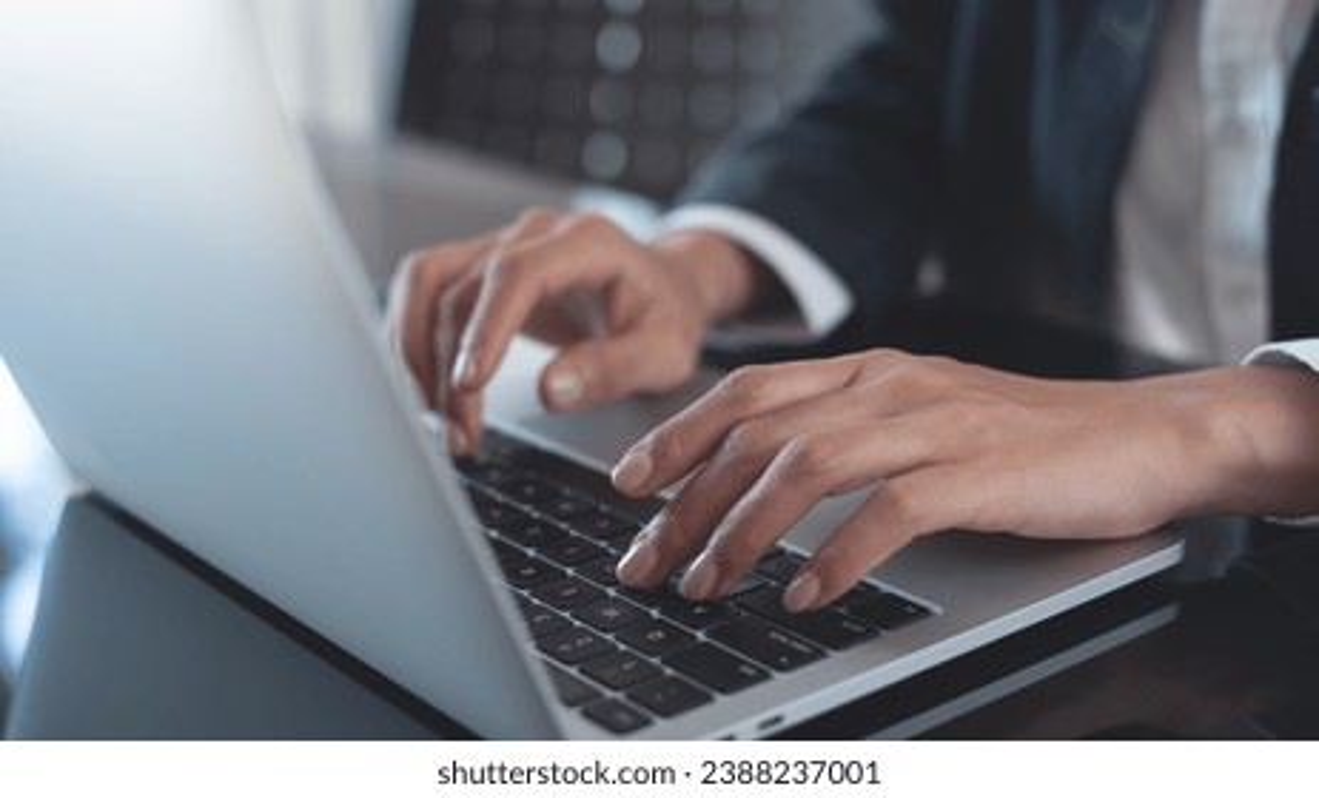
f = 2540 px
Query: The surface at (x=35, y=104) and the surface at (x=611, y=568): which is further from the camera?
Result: the surface at (x=611, y=568)
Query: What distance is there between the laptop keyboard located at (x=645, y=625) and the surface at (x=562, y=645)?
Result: approx. 3.9 cm
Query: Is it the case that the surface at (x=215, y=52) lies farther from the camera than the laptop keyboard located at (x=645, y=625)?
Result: no
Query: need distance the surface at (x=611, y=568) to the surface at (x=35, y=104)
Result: approx. 32.5 cm
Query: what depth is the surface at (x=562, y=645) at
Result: approx. 105.0 cm
